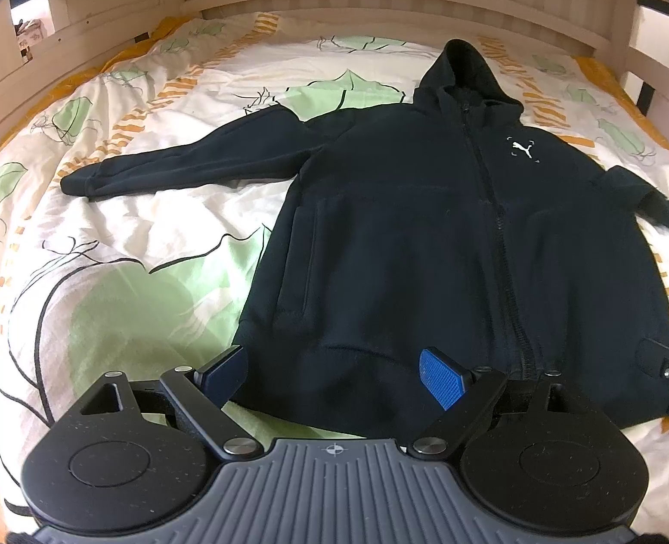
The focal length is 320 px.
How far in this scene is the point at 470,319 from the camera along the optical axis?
0.212 meters

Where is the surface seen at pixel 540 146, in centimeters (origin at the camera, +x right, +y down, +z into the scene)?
(30.2, -18.5, 37.3)

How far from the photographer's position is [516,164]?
1.150 feet

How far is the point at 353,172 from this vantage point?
331 mm

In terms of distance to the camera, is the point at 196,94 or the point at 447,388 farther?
the point at 196,94

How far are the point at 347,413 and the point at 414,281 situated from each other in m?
0.112

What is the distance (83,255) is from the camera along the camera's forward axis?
0.193 meters

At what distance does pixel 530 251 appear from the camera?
24.9cm

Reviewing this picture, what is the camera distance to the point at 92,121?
48.0cm

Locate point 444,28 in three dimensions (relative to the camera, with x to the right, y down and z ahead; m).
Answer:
(0.401, -0.889, 0.863)

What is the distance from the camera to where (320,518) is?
0.136ft

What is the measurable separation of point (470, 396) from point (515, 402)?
0.019 meters

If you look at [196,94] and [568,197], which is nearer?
[568,197]

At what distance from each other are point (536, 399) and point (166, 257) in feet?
0.969

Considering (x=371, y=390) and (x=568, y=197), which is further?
(x=568, y=197)

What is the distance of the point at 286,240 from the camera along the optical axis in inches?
10.43

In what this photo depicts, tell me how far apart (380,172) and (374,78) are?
376 mm

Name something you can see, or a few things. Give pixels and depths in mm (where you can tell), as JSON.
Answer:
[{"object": "bed cover", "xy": [135, 249]}, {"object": "black zip hoodie", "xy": [423, 231], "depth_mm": 273}]
